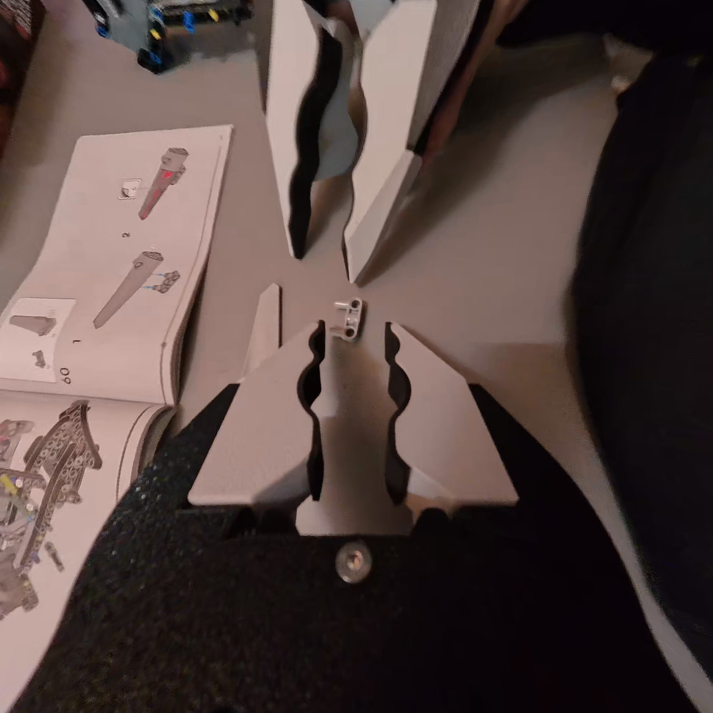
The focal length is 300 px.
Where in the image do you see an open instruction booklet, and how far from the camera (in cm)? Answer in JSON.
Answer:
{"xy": [116, 270], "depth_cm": 19.3}

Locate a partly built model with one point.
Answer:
(166, 31)

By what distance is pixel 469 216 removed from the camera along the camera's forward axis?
0.556ft

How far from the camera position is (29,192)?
8.81 inches

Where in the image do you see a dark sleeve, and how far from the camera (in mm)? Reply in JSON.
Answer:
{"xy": [655, 308], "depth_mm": 118}

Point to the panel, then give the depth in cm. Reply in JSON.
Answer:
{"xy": [264, 328], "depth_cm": 17.2}

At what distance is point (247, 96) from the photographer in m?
0.212

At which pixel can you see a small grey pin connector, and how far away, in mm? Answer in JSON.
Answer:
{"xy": [350, 319], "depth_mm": 162}

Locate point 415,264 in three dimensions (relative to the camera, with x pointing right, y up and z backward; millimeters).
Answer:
(33, 52, -169)

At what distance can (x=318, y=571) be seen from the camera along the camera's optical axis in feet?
0.160

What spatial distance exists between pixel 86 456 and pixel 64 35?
1.189 ft

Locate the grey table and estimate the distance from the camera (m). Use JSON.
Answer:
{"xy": [482, 250], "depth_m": 0.164}

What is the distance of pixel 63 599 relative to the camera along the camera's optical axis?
15.2cm

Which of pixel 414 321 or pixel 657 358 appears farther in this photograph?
pixel 414 321

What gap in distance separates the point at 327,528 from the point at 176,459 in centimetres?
9.9

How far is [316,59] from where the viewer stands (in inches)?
4.76

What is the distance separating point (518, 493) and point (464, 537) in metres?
0.015

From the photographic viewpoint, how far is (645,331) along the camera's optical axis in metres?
0.120

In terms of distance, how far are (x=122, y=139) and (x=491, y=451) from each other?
313 mm

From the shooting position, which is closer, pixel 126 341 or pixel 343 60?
pixel 343 60

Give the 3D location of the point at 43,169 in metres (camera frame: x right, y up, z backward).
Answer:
(-0.238, 0.142, -0.227)

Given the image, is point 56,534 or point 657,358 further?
point 56,534

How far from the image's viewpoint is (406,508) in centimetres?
14.1
